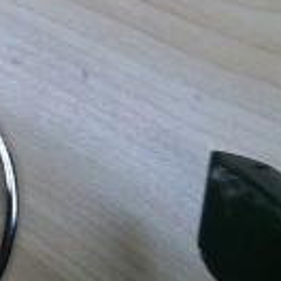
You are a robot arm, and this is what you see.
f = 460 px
Query: How much distance lies between the spot at pixel 246,7 and the spot at pixel 181,111, point to point, in meters?
Result: about 0.042 meters
Query: Which is the more faraway one, the spot at pixel 246,7 or the spot at pixel 128,179?
Result: the spot at pixel 246,7
Query: Find the distance between the spot at pixel 269,115 and the camera. I need it in meters.
Result: about 0.149 meters
Query: Distance, the spot at pixel 128,179 to the spot at pixel 139,165, in meters?
Result: about 0.005 meters
Query: distance from the spot at pixel 269,115 to the spot at pixel 147,156, in meters?
Result: about 0.039 meters
Query: Could you estimate how far the spot at pixel 52,107 is from the camera, in meters?
Result: about 0.131 meters
Query: The spot at pixel 181,111 is how far from the camera, in meters?
Result: about 0.142 meters
